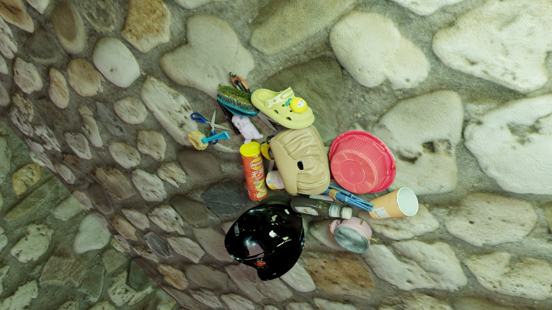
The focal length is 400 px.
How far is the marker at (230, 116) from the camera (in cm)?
126.1
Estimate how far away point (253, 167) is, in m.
1.29
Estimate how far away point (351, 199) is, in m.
1.11
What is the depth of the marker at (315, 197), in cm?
127.0
